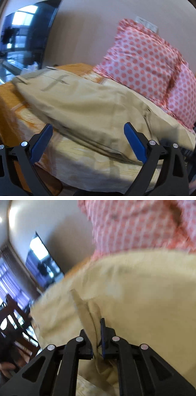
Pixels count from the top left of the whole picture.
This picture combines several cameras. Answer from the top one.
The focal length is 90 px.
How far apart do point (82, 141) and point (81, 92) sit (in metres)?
0.117

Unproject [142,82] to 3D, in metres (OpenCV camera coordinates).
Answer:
(0.252, -0.087, 0.485)

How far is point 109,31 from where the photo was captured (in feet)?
1.775

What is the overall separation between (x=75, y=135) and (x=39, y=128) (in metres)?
0.061

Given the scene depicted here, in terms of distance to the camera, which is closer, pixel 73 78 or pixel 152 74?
pixel 73 78

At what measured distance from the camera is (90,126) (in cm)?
14.3

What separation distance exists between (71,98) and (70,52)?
0.636 metres

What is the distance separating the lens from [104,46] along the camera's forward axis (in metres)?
0.597

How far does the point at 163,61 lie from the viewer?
1.467 ft

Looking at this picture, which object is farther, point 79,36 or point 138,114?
point 79,36

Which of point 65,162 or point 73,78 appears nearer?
point 65,162

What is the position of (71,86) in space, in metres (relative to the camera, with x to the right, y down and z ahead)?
(-0.067, -0.029, 0.226)

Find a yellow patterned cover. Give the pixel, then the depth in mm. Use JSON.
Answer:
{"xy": [89, 159], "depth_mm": 117}

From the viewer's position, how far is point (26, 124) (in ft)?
0.392

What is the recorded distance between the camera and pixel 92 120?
0.158 m

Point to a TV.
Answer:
(28, 34)

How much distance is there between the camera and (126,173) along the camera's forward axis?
0.367ft

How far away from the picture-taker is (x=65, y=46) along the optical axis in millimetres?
663

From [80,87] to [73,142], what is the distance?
0.143 metres
